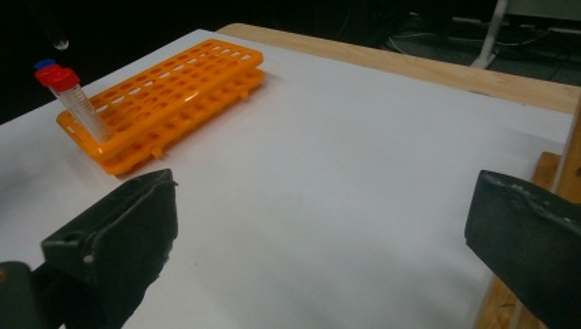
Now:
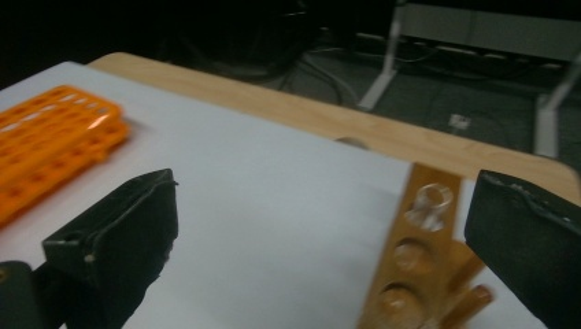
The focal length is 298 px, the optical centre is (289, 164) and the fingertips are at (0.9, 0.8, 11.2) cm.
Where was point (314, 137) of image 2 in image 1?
[441, 86]
